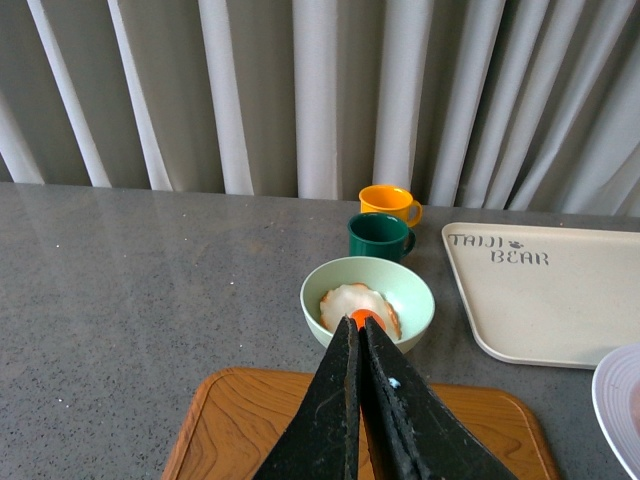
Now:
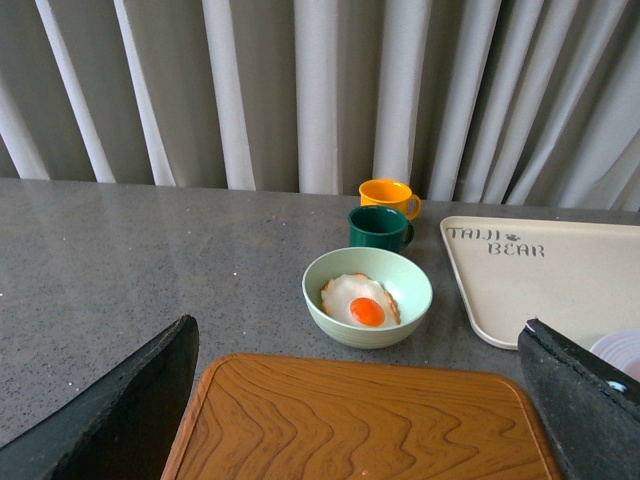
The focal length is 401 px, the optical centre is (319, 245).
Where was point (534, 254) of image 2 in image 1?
[538, 262]
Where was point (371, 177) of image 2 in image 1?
[371, 182]
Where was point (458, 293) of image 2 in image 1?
[460, 303]
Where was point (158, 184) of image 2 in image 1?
[154, 189]
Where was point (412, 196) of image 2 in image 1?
[413, 202]
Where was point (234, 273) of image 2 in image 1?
[231, 282]
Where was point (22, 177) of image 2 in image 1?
[16, 181]
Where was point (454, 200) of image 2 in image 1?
[456, 205]
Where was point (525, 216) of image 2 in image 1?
[529, 222]
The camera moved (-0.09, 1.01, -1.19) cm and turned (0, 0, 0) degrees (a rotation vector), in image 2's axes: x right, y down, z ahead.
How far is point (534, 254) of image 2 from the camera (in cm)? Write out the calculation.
In image 1: (538, 262)
Lens distortion: small
Without the rotation = (538, 262) rotated by (0, 0, 0) degrees = (538, 262)
Parallax in y = 262 - 254 = 8 px, too small to triangulate
Estimated depth ≈ 54.2 cm
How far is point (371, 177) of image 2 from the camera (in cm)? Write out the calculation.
In image 1: (371, 182)
Lens distortion: small
Without the rotation = (371, 182) rotated by (0, 0, 0) degrees = (371, 182)
Parallax in y = 182 - 177 = 5 px, too small to triangulate
Estimated depth ≈ 70.6 cm
